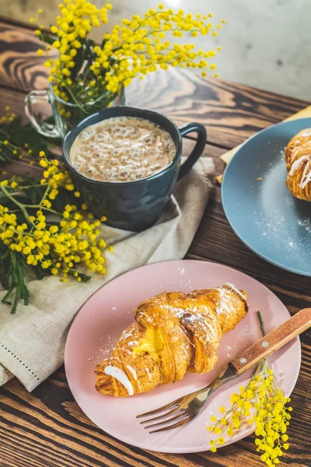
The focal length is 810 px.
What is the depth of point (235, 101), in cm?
89.9
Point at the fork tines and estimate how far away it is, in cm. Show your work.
Position in the image: (165, 418)
Endpoints: (141, 422), (186, 414)
Span in pixels = √((186 - 141)² + (422 - 414)²) = 46 px
Real span ≈ 3.7 cm
Distance from the camera = focal length · real span / span in pixels = 810 · 3.7 / 46 = 65.2 cm
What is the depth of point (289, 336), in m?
0.666
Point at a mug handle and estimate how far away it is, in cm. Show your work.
Position in the image: (196, 148)
Endpoints: (179, 180), (198, 123)
Span in pixels = √((198 - 179)² + (180 - 123)²) = 60 px
Real span ≈ 5.8 cm
Distance from the camera = focal length · real span / span in pixels = 810 · 5.8 / 60 = 78.3 cm
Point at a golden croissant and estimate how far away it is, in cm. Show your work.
Position in the image: (171, 338)
Endpoints: (96, 388), (244, 292)
Span in pixels = √((244 - 96)² + (388 - 292)²) = 176 px
Real span ≈ 14.1 cm
Distance from the camera = focal length · real span / span in pixels = 810 · 14.1 / 176 = 64.9 cm
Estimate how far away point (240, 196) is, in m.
0.771
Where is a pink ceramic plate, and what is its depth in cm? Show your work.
Position in the image: (118, 316)
Endpoints: (67, 377), (288, 316)
Span in pixels = √((288 - 67)² + (377 - 316)²) = 229 px
Real span ≈ 19.5 cm
Distance from the camera = focal length · real span / span in pixels = 810 · 19.5 / 229 = 69.0 cm
